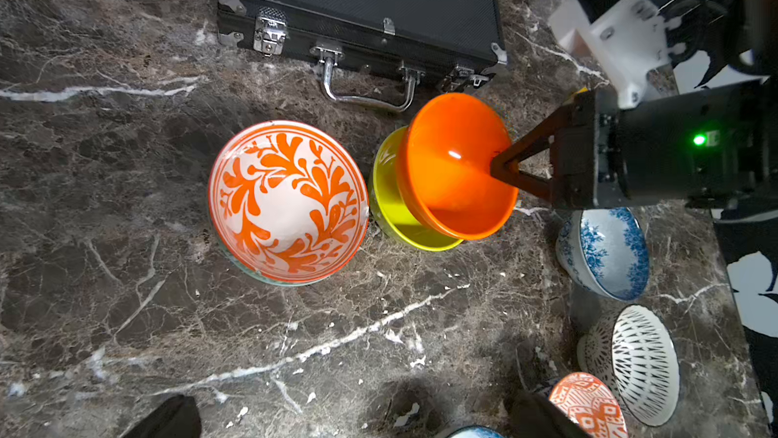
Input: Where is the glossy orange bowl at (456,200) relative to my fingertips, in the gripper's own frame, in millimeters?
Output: 95 millimeters right, 33 millimeters down, 220 millimeters forward
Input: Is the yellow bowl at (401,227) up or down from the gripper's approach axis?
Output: down
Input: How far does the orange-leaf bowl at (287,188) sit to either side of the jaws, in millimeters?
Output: 57 millimeters left
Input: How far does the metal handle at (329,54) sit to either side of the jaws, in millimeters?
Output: 25 millimeters left
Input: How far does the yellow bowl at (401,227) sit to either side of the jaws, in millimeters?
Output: 41 millimeters right
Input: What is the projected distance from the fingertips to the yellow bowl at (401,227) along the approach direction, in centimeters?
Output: roughly 20.2 centimeters
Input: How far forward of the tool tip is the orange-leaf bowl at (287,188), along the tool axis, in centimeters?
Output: roughly 19.7 centimeters
